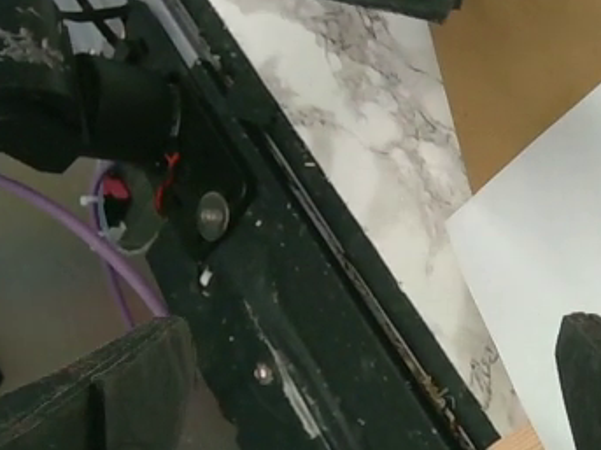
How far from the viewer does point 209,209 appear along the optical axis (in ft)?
1.42

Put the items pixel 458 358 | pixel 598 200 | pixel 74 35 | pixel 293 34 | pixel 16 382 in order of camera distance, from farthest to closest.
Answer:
pixel 16 382, pixel 74 35, pixel 293 34, pixel 458 358, pixel 598 200

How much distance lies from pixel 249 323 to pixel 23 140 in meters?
0.16

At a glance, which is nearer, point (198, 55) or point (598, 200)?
point (598, 200)

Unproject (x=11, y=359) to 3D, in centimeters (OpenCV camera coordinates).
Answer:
(-25.0, 11.8, 63.7)

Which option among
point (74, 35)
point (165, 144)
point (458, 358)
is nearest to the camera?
point (458, 358)

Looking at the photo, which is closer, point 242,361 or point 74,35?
point 242,361

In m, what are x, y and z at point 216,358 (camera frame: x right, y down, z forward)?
(-0.050, 0.081, 0.429)

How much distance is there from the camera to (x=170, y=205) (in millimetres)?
463

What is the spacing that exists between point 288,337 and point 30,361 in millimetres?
315

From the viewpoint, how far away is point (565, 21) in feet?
0.90

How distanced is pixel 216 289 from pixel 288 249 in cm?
6.5

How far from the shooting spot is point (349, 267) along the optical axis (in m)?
0.36

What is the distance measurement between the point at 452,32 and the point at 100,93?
0.21 m

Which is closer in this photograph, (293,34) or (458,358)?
(458,358)

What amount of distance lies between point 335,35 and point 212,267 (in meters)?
0.16

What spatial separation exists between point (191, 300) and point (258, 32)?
0.561 ft

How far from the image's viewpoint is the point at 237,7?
43.7cm

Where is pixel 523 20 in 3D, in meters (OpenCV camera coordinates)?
(0.096, -0.089, 0.289)

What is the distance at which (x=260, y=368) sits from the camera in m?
0.40

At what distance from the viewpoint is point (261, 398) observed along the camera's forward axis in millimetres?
396

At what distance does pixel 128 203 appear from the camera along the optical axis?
51.0 centimetres

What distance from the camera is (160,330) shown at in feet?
0.45
